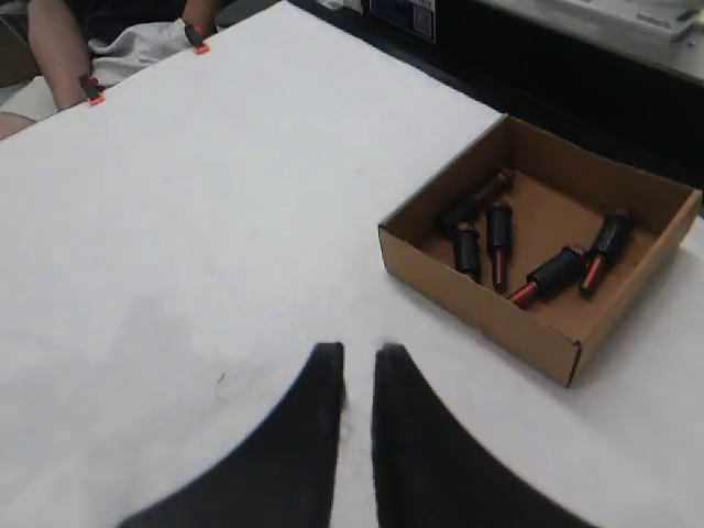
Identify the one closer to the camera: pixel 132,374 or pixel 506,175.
pixel 132,374
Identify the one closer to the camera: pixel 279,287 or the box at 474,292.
the box at 474,292
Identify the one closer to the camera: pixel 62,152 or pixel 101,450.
pixel 101,450
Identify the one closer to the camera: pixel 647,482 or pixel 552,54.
pixel 647,482
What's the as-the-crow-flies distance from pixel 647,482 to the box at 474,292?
13.3 cm
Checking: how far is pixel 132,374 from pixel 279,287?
11.6 cm
